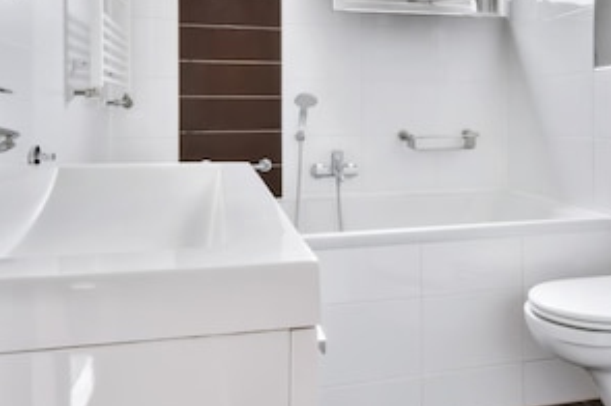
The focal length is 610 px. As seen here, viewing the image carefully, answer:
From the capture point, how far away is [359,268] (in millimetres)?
2031

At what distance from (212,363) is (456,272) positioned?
1700 millimetres

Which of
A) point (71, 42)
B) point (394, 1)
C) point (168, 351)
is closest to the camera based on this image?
point (168, 351)

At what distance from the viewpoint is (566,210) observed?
99.8 inches

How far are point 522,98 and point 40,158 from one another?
7.27ft

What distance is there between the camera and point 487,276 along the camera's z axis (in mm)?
2119

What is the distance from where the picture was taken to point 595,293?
188 centimetres

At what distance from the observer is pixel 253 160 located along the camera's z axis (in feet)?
9.72

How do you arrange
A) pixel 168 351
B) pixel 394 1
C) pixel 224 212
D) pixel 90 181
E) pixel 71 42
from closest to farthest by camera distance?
pixel 168 351 → pixel 224 212 → pixel 90 181 → pixel 71 42 → pixel 394 1

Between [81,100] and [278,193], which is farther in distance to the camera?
[278,193]

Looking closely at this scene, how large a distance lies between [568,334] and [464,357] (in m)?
0.48

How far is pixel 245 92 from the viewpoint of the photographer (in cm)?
291

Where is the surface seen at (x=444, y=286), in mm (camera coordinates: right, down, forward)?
(476, 276, 2085)

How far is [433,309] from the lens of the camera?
2.09m

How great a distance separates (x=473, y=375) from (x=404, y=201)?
1135 mm

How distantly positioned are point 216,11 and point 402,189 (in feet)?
4.17

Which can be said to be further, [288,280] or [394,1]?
[394,1]

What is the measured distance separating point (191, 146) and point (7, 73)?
147 centimetres

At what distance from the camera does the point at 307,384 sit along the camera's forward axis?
0.52 meters

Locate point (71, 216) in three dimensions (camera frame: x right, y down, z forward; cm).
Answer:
(-47, 2, 130)

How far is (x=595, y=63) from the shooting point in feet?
7.58

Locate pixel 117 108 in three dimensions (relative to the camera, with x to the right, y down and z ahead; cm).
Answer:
(-84, -44, 283)

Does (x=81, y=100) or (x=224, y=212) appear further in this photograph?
(x=81, y=100)
